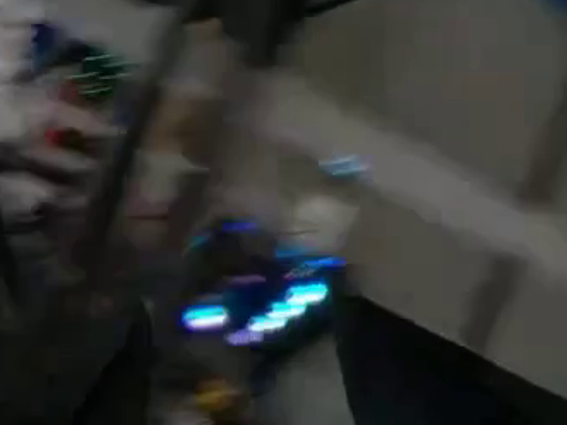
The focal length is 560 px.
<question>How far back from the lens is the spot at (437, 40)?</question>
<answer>2.31 m</answer>
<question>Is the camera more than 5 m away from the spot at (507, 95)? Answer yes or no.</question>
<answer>No</answer>
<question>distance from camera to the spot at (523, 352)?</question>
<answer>1.53 m</answer>
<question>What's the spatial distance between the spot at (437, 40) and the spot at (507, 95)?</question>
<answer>0.53 m</answer>
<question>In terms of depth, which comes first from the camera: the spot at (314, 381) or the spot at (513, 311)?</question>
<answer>The spot at (513, 311)</answer>
